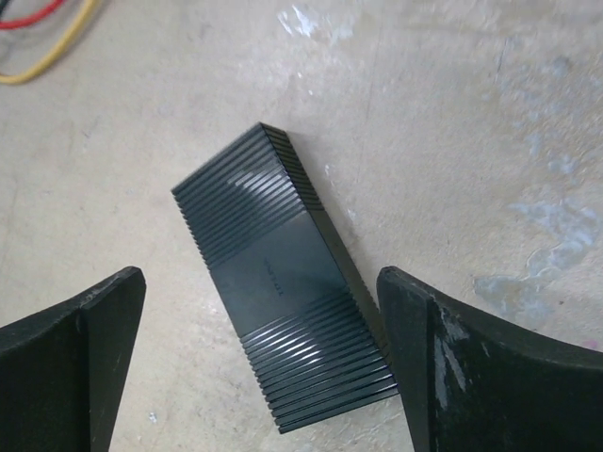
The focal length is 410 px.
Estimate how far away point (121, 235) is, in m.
0.28
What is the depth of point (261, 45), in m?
0.23
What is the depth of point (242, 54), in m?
0.23
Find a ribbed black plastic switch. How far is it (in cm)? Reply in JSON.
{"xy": [283, 270], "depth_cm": 19.6}
